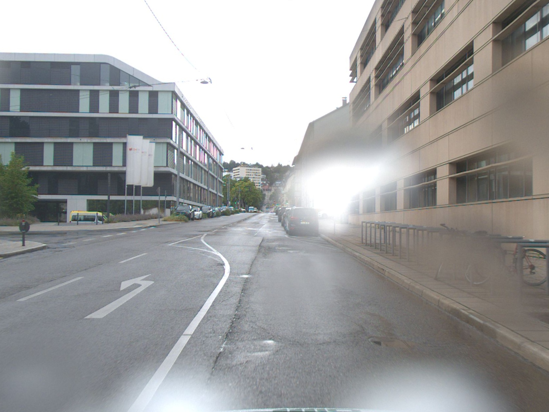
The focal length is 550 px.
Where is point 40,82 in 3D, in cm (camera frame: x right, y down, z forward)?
(-3227, -1622, 7718)

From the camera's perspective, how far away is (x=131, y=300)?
364 inches

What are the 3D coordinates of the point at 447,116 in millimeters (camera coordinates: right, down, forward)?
(7641, -3743, 24279)

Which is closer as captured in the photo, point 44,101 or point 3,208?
point 3,208

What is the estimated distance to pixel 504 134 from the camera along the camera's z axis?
59.8 feet

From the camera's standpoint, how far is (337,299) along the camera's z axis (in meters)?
9.55

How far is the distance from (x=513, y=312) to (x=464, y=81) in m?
19.2

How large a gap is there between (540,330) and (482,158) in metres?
16.9

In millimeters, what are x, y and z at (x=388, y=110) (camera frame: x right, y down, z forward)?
(7615, -6048, 36614)

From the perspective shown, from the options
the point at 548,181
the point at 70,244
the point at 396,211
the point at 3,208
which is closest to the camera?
the point at 548,181

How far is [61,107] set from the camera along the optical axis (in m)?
77.2

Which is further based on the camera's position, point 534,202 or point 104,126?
point 104,126

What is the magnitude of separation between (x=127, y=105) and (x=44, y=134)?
12024 millimetres

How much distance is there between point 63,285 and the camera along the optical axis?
1108 cm

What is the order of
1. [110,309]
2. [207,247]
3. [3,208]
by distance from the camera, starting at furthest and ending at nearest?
[3,208] > [207,247] > [110,309]

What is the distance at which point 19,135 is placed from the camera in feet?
252

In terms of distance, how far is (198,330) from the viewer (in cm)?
711

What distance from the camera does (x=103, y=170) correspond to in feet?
244

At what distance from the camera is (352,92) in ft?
178

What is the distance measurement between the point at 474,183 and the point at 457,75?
449 cm

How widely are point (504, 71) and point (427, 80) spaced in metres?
9.44

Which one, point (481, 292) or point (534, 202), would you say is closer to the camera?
point (481, 292)

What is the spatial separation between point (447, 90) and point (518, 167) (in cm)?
797
